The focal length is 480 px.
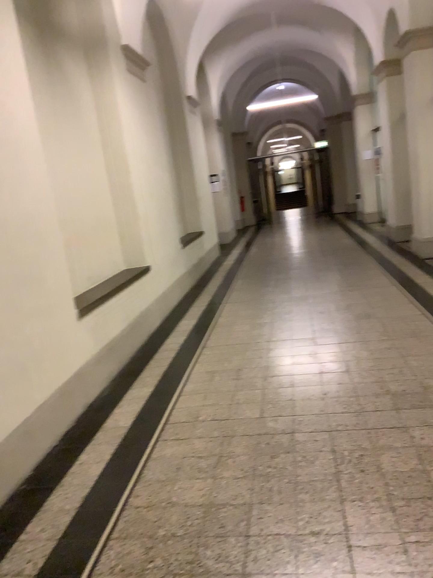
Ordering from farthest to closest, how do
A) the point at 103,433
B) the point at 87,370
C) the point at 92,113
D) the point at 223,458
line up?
the point at 92,113 → the point at 87,370 → the point at 103,433 → the point at 223,458

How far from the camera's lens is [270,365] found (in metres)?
3.76

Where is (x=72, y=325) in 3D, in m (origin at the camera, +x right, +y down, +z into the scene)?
(-0.99, 0.29, 3.33)

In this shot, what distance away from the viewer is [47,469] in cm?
270

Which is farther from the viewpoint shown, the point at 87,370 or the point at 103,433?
the point at 87,370

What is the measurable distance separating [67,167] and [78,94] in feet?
2.78

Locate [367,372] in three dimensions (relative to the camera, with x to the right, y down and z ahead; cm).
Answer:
(107, 63, 337)

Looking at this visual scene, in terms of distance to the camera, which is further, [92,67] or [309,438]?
[92,67]

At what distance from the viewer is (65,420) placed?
3.11 m

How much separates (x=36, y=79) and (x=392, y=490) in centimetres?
323

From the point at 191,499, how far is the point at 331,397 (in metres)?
1.22

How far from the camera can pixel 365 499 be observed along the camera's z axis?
209 cm

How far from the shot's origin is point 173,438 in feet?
9.37

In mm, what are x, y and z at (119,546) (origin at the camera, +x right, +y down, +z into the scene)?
(-407, 1116, 2033)

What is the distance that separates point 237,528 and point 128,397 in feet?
5.54

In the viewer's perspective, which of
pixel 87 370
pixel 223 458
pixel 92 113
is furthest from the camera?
pixel 92 113

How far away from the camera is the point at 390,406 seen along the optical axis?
9.38ft

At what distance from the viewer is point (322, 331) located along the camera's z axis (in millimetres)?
4348

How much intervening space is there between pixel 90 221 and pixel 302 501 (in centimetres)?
313

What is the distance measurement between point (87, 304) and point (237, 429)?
5.02 ft

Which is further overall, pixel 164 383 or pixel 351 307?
pixel 351 307

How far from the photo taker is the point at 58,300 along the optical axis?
316 centimetres

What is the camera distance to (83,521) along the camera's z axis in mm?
2217
